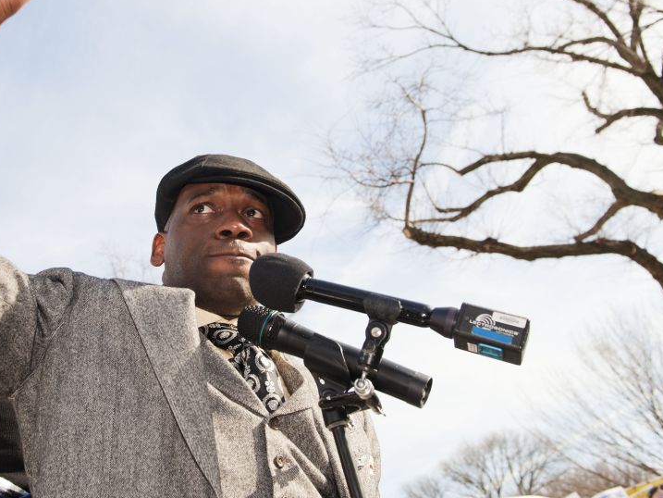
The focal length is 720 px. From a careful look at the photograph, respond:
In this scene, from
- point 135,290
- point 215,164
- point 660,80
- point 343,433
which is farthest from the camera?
point 660,80

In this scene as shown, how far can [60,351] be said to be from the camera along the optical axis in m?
1.88

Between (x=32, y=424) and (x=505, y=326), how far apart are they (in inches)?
48.8

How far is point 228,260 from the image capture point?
2470mm

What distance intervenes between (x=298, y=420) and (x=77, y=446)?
0.65 m

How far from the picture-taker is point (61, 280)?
206 centimetres

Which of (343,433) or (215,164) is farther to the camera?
(215,164)

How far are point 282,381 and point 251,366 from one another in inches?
6.9

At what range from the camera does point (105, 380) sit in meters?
1.86

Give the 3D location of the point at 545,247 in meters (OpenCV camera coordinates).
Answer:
(2.95, -0.02, 10.25)

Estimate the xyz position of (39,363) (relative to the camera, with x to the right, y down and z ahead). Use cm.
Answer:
(-78, 31, 190)

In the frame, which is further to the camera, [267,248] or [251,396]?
[267,248]

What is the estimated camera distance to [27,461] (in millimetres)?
1864

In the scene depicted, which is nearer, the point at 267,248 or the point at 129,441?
the point at 129,441

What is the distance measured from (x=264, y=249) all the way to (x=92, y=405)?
0.98 m

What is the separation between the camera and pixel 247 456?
1.91 m

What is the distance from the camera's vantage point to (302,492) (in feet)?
6.55

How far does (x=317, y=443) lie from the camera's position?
2.14 meters

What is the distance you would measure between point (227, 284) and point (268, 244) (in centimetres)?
29

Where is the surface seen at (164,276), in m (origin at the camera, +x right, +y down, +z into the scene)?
(-0.62, 0.10, 2.64)

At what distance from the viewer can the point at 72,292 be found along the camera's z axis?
2033mm

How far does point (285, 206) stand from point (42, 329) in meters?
1.14

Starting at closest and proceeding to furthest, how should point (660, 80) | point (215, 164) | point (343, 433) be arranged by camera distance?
1. point (343, 433)
2. point (215, 164)
3. point (660, 80)
